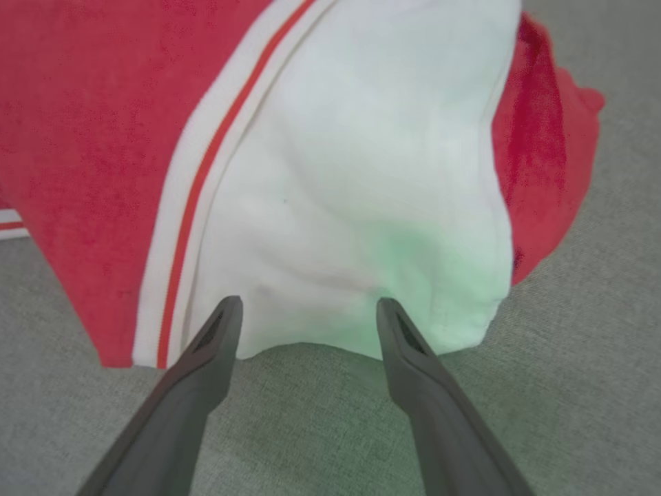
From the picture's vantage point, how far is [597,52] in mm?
178

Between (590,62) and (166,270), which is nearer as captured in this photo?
(166,270)

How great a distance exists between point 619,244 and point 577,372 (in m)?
0.060

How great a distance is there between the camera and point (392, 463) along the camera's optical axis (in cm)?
13.3

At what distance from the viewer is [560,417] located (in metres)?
0.140

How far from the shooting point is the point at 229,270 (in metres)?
0.114

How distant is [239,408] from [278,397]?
0.016 m

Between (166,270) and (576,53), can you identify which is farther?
(576,53)

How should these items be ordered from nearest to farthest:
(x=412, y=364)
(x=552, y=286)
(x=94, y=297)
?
(x=412, y=364), (x=94, y=297), (x=552, y=286)

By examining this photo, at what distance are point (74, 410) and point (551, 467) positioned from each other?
193 mm

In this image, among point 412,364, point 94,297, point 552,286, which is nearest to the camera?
point 412,364

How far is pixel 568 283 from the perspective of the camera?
15.3 cm

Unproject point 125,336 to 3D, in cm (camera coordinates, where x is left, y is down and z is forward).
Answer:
(7.3, 3.2, 11.5)

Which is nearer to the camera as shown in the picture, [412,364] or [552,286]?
[412,364]

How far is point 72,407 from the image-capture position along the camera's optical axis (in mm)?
130

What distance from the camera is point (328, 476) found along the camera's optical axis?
0.430 feet

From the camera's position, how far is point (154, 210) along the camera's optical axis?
11.0 cm

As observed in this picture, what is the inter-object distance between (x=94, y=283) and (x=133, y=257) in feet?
0.055

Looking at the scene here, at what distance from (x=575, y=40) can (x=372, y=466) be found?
22.8cm

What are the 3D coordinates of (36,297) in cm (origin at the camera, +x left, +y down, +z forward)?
(12.9, 2.2, 13.7)

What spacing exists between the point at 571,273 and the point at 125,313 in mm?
183

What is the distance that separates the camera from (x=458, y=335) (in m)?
0.117

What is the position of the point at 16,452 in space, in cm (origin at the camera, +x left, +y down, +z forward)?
(13.0, 8.6, 12.5)
